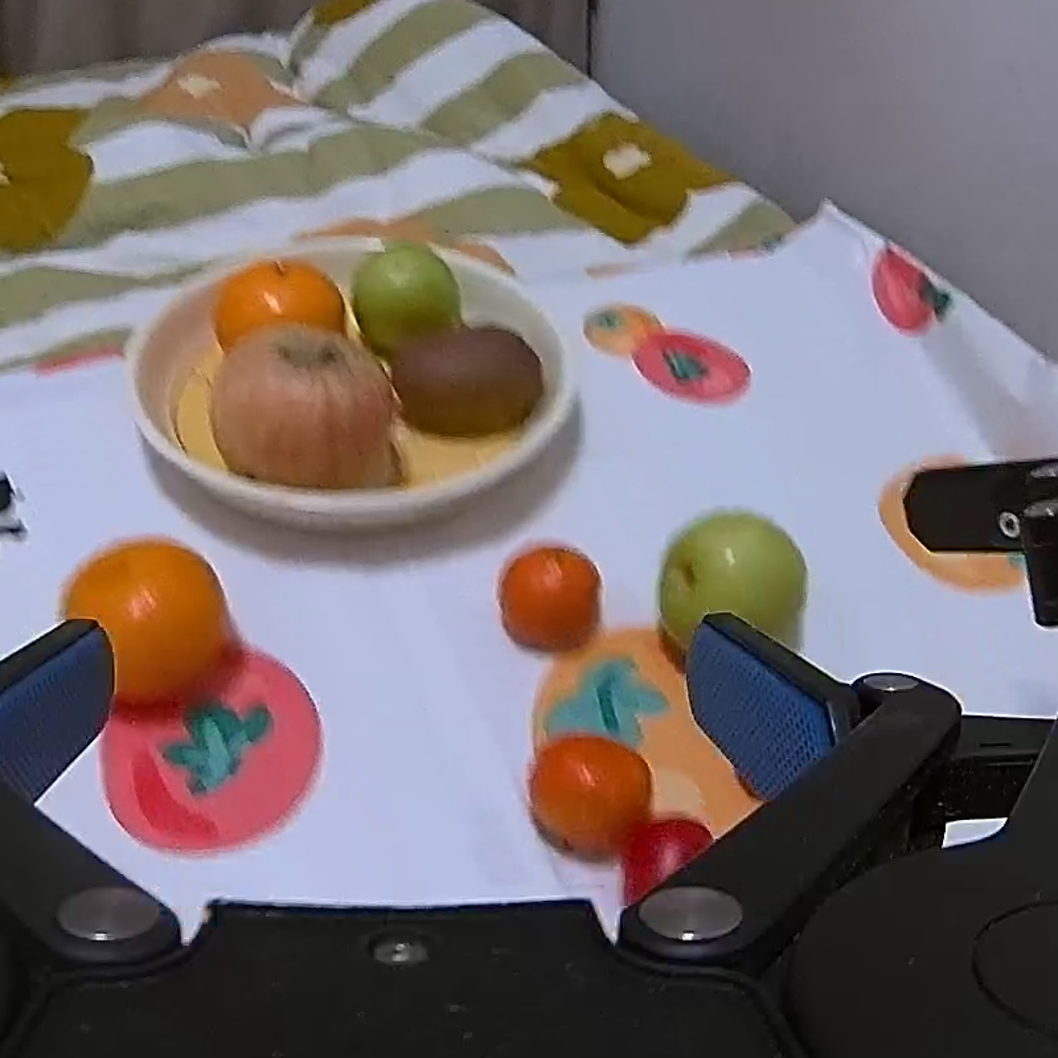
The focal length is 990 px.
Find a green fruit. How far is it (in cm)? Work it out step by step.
Location: (402, 291)
Opposite edges: (354, 317), (453, 271)
Span in the image = √((453 - 354)² + (317 - 271)²) = 109 px
Actual span ≈ 5.2 cm
Depth = focal length × actual span / span in the image = 990 × 5.2 / 109 = 47.2 cm
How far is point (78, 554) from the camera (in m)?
0.382
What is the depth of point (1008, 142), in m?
0.850
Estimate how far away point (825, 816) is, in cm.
7.2
